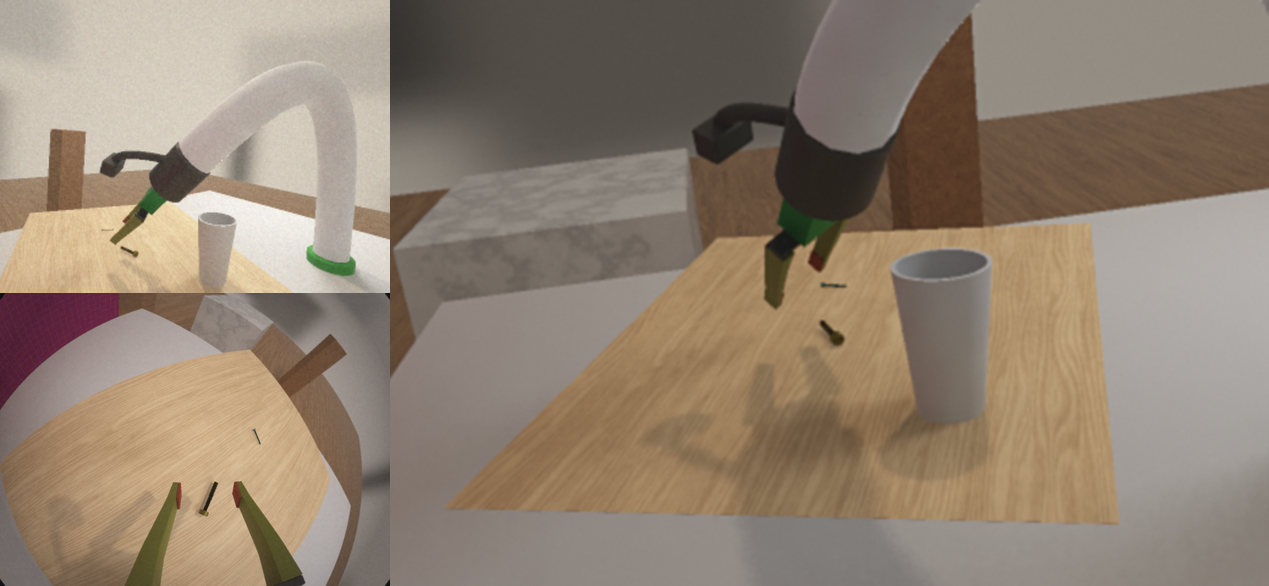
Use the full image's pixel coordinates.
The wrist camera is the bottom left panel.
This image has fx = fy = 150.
Operator: From where this photo was taken, how far away is the surface at column 305, row 538, in inches? No need to be exact.
Robot: 8 inches
Operator: what is distance between the bolt near column 209, row 500 and the surface at column 93, row 395
Answer in inches. No need to be exact.
Robot: 8 inches
Operator: Between the surface at column 91, row 511 and the surface at column 93, row 395, which is nearer the lens?
Robot: the surface at column 91, row 511
Operator: The surface at column 143, row 382 or the bolt near column 209, row 500: which one is nearer the camera?
Robot: the bolt near column 209, row 500
